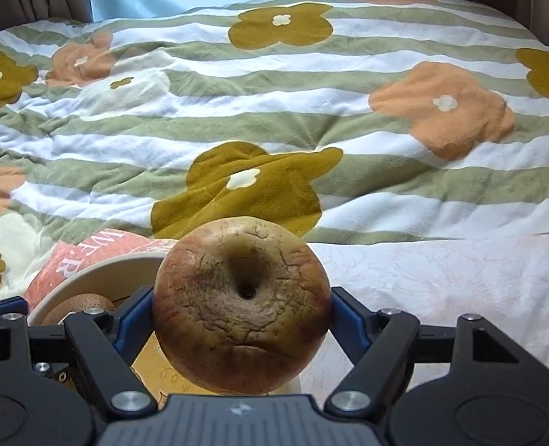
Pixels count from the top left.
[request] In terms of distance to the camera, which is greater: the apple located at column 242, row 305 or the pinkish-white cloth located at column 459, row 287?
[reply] The pinkish-white cloth
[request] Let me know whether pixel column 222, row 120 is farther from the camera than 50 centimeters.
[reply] Yes
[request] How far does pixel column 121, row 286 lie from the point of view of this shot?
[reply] Around 24.7 centimeters
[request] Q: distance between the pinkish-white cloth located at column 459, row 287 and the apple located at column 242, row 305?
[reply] Around 19.5 centimeters
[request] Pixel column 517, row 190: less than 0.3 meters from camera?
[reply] No
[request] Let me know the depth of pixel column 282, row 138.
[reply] Around 63.6 centimeters
